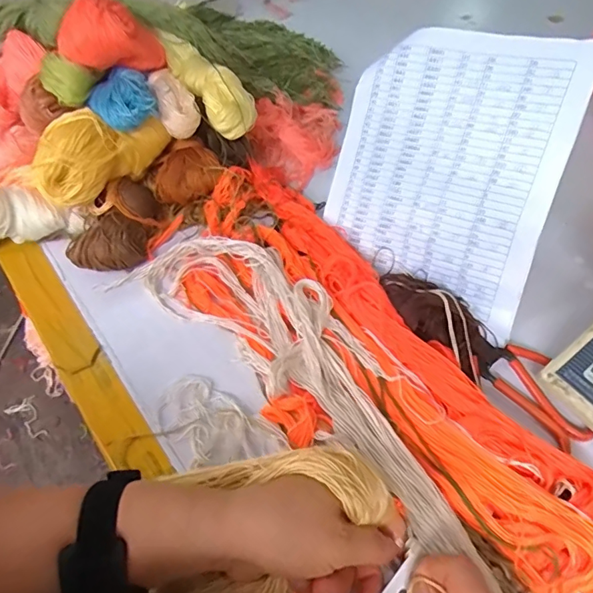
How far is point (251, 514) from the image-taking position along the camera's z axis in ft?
0.93

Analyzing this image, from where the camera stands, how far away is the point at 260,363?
43.1cm

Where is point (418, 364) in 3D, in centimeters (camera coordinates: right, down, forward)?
(10.6, 5.9, 42.1)

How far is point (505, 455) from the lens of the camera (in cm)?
36.3

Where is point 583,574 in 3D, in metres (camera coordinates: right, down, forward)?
(0.188, 0.182, 0.319)

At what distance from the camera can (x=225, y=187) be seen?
0.50m

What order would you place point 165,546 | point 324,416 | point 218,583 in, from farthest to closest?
point 324,416 > point 218,583 > point 165,546

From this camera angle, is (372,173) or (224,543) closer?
(224,543)

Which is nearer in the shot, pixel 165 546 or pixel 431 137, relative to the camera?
pixel 165 546

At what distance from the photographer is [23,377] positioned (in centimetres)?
106.5

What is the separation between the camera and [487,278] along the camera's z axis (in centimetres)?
45.6

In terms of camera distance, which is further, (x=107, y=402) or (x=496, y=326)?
(x=496, y=326)

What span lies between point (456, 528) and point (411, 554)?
3.7 cm

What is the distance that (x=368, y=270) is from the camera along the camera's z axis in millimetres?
474

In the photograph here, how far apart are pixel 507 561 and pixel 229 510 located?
196 mm

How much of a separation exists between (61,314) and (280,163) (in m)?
0.31

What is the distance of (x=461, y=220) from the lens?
0.45 metres

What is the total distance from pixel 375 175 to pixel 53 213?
32.9cm

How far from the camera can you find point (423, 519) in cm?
34.2

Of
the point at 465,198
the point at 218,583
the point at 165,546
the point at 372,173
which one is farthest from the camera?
the point at 372,173

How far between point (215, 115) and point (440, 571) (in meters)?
0.43

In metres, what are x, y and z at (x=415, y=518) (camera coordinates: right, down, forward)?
(0.084, 0.157, 0.344)

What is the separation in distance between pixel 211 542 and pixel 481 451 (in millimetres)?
211
